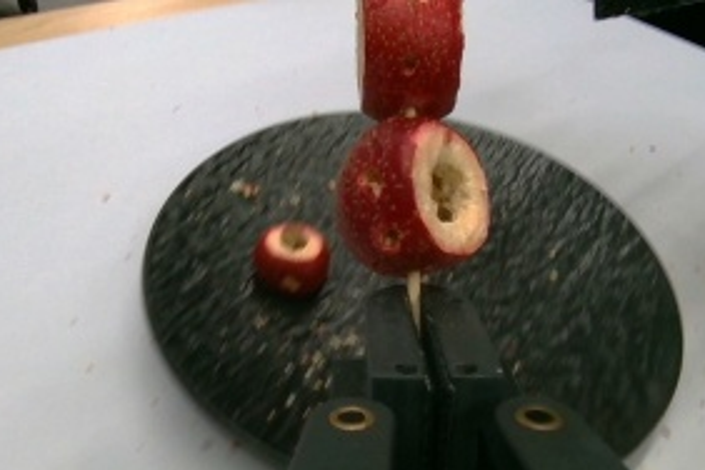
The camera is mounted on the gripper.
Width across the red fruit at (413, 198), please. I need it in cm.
2.3 centimeters.

